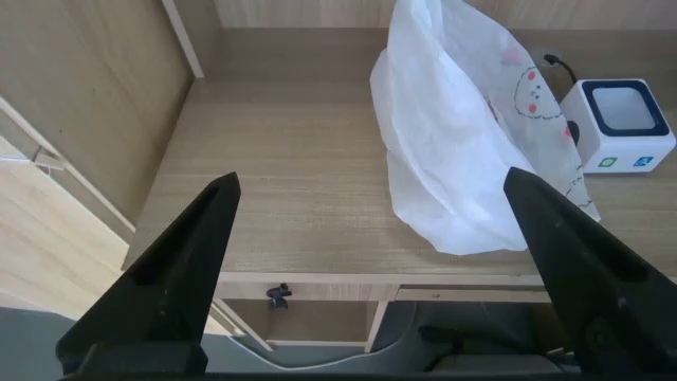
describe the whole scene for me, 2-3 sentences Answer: The view looks down on a wood-grain desktop, with light wood panels on the left and an open compartment below the front edge. A thin, crumpled white item with a cartoon print lies right of center, and a small white box with a black-framed face sits near the right edge. Two black gripper fingers come in from the bottom corners.
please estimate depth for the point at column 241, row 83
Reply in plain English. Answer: Around 54.7 cm.
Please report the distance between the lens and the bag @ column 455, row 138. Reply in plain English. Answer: About 34.8 cm from the camera.
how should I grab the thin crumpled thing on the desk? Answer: Pinch a fold gently, lift slowly
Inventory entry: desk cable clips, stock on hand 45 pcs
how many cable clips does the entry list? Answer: The entry lists 45 pcs of desk cable clips.
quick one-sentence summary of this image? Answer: A gripper's two black fingers hang over a wooden desk holding a crumpled white bag-like sheet and a small white box with a dark-framed top.
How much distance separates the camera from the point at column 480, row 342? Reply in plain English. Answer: Close to 99.0 cm.
